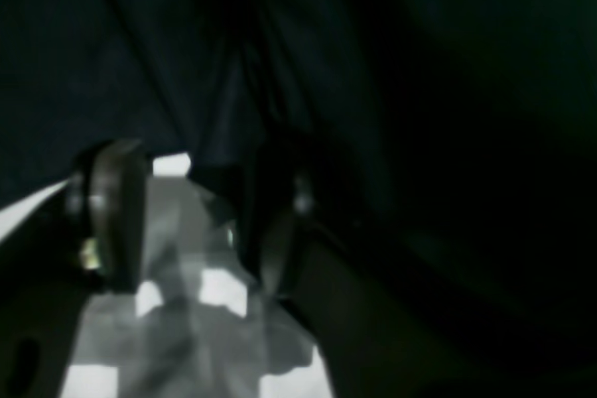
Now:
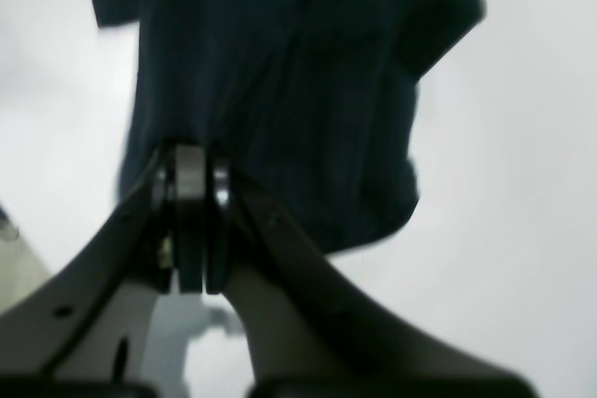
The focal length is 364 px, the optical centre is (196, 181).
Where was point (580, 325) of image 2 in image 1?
out of view
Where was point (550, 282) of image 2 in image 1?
out of view
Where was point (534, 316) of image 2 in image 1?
out of view
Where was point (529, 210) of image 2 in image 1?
out of view
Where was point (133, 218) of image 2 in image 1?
on the gripper
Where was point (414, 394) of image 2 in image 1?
on the gripper
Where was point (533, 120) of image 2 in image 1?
out of view
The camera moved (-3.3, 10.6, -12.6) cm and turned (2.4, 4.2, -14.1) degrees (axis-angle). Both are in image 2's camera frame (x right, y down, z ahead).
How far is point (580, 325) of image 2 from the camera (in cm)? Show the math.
Same point in image 1: out of view, so can't triangulate
Depth ≈ 33.5 cm
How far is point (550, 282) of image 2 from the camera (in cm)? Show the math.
Same point in image 1: out of view, so can't triangulate
Depth ≈ 32.6 cm
